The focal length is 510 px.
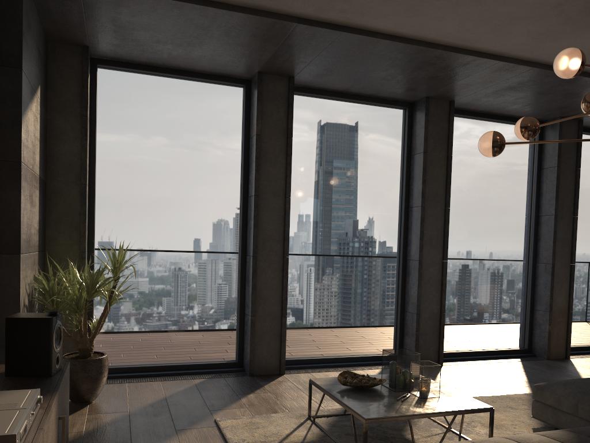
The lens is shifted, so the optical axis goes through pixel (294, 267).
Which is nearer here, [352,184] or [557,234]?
[352,184]

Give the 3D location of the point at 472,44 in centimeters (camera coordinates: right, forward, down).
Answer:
(149, 427, -188)

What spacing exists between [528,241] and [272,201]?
3543mm

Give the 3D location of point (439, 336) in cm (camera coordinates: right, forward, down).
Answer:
(166, 585, 78)

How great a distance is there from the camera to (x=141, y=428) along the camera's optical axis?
11.8 ft

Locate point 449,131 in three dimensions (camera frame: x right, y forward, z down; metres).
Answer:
(1.74, 5.73, -1.53)

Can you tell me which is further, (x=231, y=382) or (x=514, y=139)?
(x=514, y=139)

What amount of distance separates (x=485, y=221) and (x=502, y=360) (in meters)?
1.72

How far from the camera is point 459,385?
16.5 feet

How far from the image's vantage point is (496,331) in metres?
6.45

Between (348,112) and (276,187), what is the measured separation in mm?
1294

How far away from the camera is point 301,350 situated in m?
5.59

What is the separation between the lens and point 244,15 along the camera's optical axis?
3.77 meters

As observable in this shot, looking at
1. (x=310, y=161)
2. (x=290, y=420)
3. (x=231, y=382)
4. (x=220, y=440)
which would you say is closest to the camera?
(x=220, y=440)

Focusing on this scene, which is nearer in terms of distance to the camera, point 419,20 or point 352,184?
point 419,20

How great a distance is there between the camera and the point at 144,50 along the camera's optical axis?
178 inches

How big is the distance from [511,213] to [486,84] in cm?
191

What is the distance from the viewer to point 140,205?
16.3 ft

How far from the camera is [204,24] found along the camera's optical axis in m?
3.95

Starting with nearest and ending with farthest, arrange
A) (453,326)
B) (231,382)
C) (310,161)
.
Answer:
(231,382), (310,161), (453,326)

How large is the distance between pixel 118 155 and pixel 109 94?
1.86 ft

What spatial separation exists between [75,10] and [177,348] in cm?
308

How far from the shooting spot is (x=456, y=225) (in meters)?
6.17
